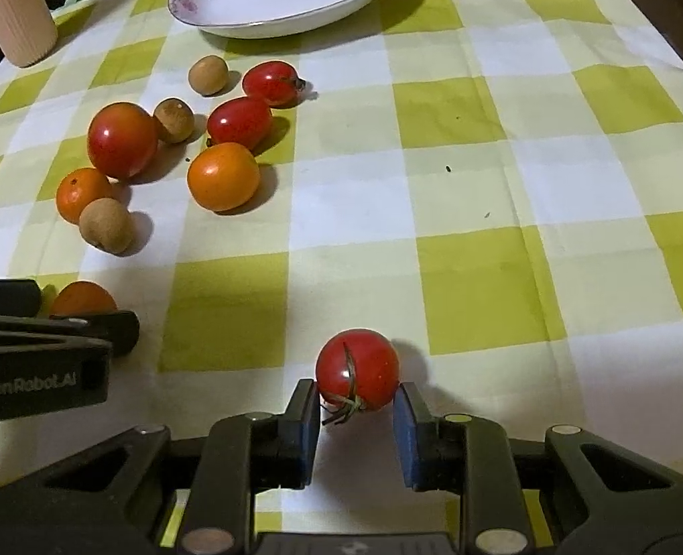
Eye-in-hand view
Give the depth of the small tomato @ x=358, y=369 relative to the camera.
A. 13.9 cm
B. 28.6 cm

A

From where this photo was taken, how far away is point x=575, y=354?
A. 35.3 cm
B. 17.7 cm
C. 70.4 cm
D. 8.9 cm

B

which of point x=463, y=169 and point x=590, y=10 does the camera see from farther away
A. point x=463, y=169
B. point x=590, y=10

B

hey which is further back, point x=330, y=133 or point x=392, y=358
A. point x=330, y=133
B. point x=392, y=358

A

